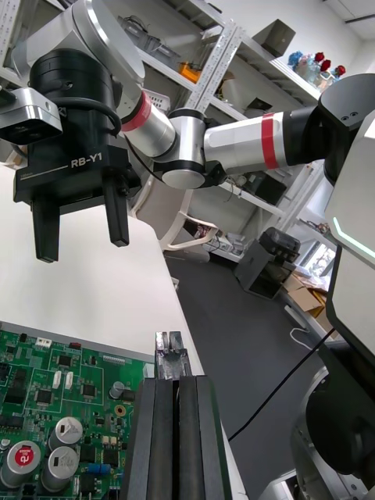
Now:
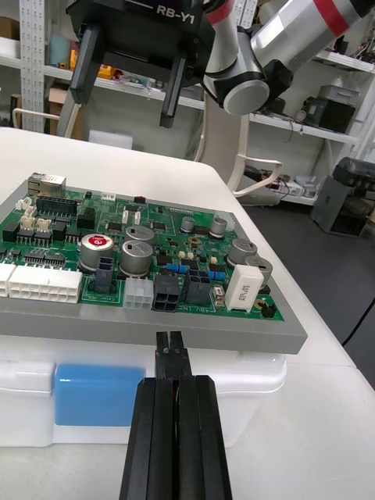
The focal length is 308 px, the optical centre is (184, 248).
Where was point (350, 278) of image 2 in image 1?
[258, 339]
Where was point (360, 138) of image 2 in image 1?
[286, 213]
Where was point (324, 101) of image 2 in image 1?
[263, 174]
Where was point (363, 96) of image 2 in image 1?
[294, 178]
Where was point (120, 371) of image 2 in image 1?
out of view
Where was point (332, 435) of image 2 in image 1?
out of view
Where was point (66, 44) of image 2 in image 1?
hidden
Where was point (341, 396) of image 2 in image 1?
out of view
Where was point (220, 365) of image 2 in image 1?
out of view
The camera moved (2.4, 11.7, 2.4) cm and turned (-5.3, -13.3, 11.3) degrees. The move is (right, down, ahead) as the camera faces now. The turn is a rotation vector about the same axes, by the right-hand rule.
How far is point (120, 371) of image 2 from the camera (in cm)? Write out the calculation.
Same point in image 1: out of view, so can't triangulate
Depth by eye ≈ 17.9 cm
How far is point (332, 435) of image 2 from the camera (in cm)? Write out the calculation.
Same point in image 1: out of view, so can't triangulate
Depth by eye ≈ 29.4 cm
